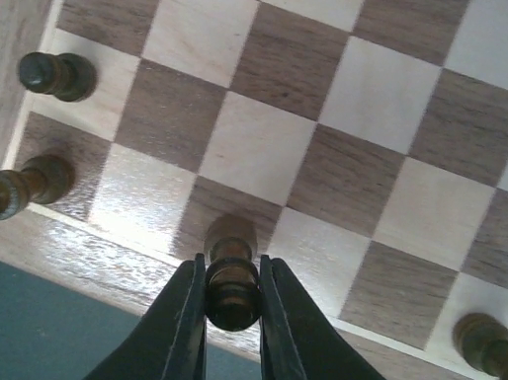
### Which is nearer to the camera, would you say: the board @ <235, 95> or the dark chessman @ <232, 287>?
The dark chessman, by the look of it.

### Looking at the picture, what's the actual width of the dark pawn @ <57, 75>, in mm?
Probably around 12 millimeters.

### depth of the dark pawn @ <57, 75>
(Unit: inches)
Estimated at 4.2 inches.

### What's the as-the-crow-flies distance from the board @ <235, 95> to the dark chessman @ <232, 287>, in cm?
It comes to 6.4 centimeters.

